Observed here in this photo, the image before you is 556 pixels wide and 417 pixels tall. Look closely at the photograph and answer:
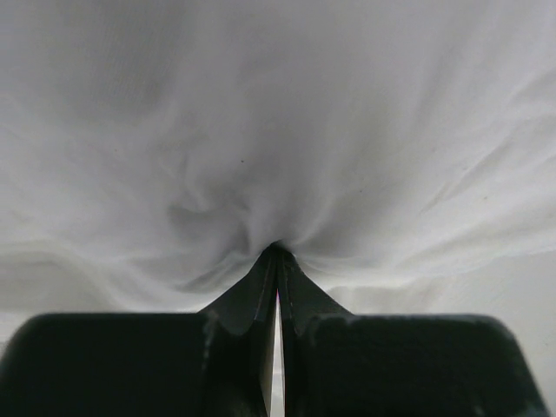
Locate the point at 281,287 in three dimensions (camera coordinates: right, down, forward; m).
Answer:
(0.000, 0.021, 0.099)

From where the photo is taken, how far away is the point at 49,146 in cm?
11.8

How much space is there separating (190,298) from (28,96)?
9.9 cm

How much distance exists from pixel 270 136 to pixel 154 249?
7.1cm

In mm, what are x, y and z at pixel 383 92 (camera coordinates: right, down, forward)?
(32, -38, 106)

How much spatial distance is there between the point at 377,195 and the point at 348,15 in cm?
6.2

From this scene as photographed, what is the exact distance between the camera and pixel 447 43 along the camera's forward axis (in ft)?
0.314

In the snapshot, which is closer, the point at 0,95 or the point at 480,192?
the point at 0,95

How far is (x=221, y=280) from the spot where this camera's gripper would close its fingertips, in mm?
28

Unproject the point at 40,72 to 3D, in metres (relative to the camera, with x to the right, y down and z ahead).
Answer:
(-0.071, -0.042, 0.100)

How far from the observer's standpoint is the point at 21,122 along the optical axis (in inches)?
4.34

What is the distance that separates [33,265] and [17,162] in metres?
0.059

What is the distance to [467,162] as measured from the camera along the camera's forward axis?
0.395 feet

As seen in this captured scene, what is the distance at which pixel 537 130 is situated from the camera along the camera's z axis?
0.114m

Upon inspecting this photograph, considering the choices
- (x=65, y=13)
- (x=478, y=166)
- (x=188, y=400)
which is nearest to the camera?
(x=188, y=400)

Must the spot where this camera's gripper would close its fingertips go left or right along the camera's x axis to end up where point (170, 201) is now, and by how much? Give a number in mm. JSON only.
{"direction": "left", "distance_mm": 40}

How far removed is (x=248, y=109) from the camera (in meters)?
0.111

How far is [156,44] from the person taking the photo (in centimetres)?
9.7

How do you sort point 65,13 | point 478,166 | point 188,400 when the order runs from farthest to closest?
1. point 478,166
2. point 65,13
3. point 188,400

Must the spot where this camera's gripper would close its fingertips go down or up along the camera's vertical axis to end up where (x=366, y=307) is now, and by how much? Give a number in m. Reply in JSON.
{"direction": "down", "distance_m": 0.031}

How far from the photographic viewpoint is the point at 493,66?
0.329 ft

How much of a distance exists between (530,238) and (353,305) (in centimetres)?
8.5

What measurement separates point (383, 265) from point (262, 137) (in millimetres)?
81

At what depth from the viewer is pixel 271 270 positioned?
0.371 ft

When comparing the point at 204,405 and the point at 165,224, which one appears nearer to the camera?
the point at 204,405

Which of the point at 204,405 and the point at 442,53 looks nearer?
the point at 204,405

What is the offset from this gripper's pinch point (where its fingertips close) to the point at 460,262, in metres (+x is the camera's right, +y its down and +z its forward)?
(0.085, 0.005, 0.007)
